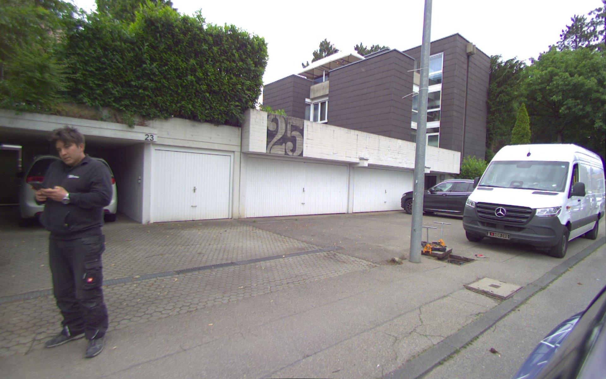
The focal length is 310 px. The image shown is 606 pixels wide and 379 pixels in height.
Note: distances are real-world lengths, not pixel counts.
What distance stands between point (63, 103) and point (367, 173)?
1159 cm

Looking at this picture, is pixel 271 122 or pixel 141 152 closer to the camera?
pixel 141 152

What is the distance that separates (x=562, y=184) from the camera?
25.2 ft

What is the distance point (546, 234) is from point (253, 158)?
8.16 meters

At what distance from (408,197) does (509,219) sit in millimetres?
8188

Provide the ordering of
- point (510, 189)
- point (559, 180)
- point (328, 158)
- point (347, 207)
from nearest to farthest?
point (510, 189) → point (559, 180) → point (328, 158) → point (347, 207)

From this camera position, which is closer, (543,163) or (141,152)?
(543,163)

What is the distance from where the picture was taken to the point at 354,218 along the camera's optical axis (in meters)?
11.7

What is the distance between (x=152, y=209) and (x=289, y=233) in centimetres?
396

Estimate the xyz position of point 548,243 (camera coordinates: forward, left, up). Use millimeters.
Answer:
(6475, -5161, -1137)

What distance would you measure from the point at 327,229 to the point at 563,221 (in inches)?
208

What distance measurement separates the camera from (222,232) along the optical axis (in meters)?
7.70

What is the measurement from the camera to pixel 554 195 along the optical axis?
6601mm

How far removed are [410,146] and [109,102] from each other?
43.2 ft

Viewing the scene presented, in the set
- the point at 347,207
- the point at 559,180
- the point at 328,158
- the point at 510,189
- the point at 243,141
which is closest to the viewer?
the point at 510,189

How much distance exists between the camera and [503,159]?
8.15 meters

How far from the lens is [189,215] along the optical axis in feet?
31.0

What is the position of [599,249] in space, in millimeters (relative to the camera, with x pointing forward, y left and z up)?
(7770, -7446, -1524)

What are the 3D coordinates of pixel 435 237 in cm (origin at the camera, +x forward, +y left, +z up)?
(819, -358, -130)

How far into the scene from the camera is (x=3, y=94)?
22.9ft

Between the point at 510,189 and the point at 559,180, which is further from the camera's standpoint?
the point at 559,180

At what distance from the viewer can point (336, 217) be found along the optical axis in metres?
11.5

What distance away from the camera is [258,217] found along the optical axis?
10.7m
